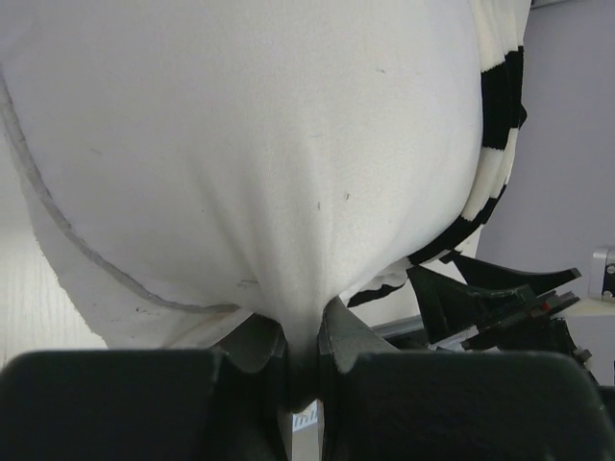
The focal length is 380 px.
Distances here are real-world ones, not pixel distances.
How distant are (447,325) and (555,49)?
0.793 metres

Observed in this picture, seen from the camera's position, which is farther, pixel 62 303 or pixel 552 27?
pixel 552 27

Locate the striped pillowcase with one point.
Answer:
(500, 125)

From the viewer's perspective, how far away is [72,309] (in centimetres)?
33.9

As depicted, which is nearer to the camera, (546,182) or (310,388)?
(310,388)

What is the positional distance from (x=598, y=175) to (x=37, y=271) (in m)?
0.943

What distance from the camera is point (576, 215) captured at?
764 millimetres

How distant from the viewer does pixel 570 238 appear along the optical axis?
772 mm

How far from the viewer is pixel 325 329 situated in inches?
3.46

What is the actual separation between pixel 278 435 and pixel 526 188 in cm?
93.8

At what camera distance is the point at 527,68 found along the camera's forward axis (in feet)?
2.742

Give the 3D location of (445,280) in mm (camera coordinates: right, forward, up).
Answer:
(136, 349, -41)

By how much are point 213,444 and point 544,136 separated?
0.980 metres

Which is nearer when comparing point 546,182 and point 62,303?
point 62,303

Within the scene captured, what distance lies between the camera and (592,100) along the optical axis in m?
0.747

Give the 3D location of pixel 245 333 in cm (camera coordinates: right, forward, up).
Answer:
(-1.3, 8.6, -2.2)

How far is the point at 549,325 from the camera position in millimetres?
287

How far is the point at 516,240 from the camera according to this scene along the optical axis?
2.789 feet
